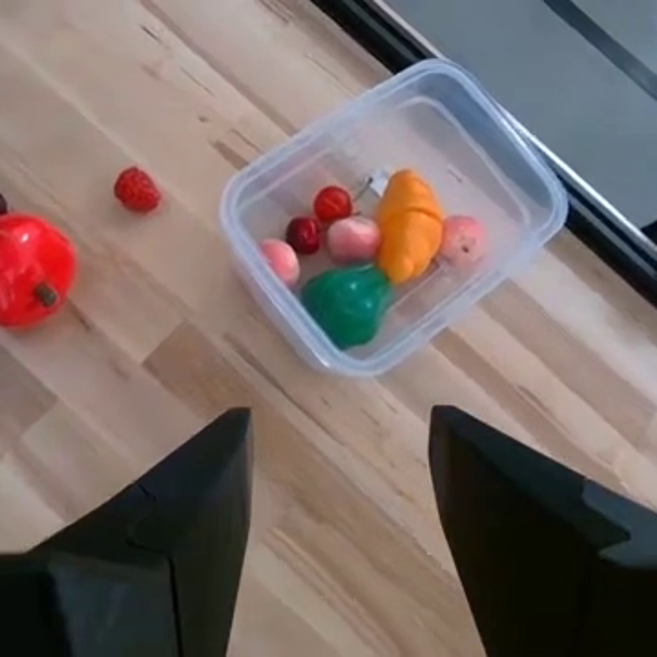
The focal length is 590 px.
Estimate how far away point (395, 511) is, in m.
0.352
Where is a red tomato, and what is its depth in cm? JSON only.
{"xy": [11, 254], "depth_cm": 29.3}
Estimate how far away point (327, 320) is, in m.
0.336
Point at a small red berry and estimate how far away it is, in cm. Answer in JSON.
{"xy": [137, 192], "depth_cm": 35.0}
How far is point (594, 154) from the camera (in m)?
1.560
